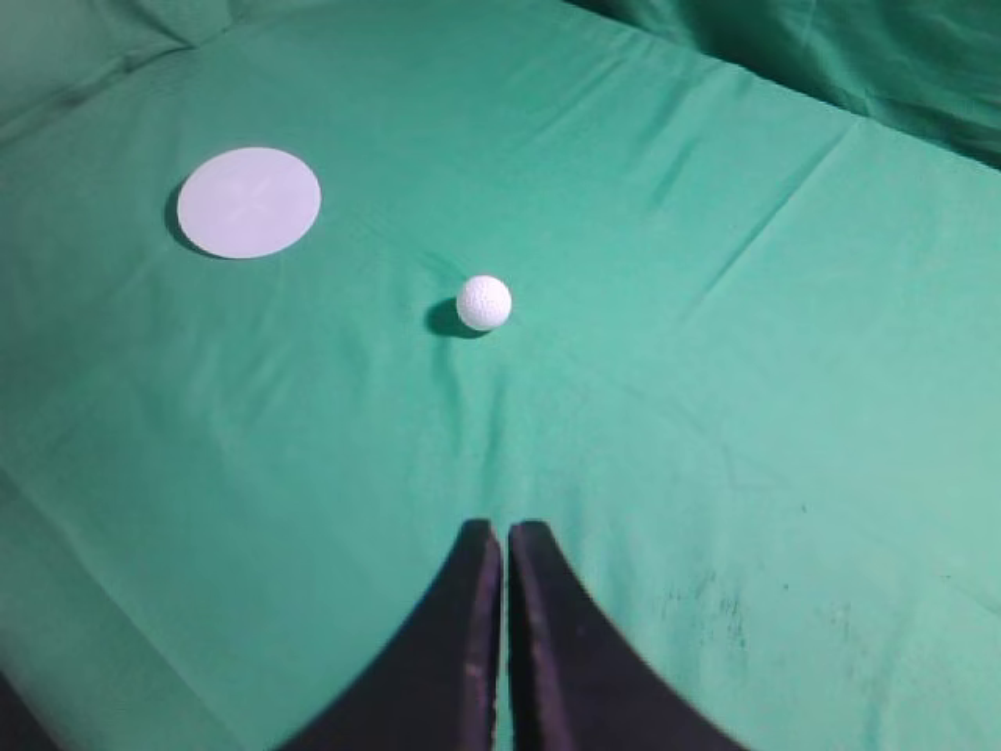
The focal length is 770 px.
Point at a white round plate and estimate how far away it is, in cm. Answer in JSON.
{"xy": [247, 202], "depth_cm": 65.9}
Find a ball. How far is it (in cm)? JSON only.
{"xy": [485, 296], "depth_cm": 54.1}
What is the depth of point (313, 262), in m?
0.63
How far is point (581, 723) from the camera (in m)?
0.07
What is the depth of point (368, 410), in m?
0.54
